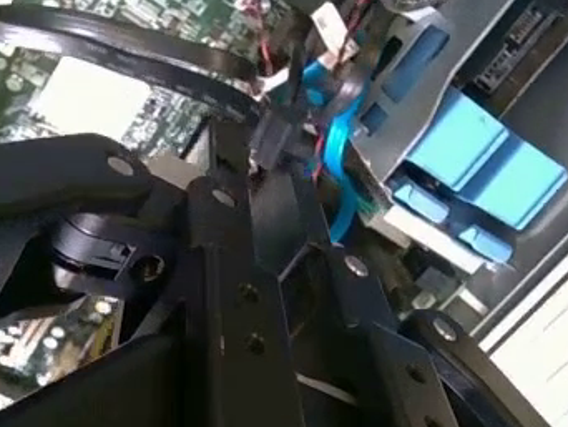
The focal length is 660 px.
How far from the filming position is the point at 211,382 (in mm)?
74

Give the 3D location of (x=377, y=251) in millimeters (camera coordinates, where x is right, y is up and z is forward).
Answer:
(42, -17, 302)

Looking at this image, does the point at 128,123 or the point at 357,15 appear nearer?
the point at 357,15

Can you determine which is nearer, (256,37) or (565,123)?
(565,123)

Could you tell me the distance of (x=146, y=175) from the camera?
11.1cm

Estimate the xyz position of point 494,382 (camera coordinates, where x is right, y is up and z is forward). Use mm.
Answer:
(33, -27, 109)

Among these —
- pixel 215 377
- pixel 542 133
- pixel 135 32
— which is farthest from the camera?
pixel 542 133

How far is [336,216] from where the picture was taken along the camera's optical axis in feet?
0.984

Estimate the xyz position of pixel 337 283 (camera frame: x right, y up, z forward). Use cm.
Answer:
(0.9, -1.2, 11.4)

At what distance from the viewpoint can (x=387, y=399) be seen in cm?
8.6

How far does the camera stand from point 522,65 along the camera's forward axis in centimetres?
21.4

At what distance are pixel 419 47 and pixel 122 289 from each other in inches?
6.95

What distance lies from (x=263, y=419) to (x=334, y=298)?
0.040 meters

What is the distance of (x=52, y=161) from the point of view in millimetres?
98

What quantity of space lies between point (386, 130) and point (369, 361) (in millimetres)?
150

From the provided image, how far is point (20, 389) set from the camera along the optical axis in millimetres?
395

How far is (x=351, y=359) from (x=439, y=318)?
0.029m

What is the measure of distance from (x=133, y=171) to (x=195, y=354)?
4.0 centimetres

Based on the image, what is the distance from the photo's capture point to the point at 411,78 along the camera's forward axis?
0.238 metres

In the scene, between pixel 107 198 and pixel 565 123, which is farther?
pixel 565 123

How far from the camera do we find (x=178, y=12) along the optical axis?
0.311 meters

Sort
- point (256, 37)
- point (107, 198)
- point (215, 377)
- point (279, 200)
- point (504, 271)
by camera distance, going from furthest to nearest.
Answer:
point (256, 37)
point (504, 271)
point (279, 200)
point (107, 198)
point (215, 377)
